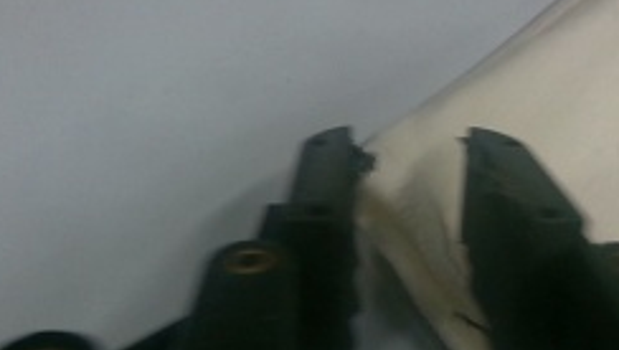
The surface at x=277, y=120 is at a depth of 139 millimetres.
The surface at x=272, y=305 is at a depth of 65 millimetres.
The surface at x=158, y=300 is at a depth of 123 millimetres.
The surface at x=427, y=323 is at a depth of 116 millimetres.
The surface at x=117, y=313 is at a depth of 122 millimetres.
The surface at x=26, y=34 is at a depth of 158 millimetres.
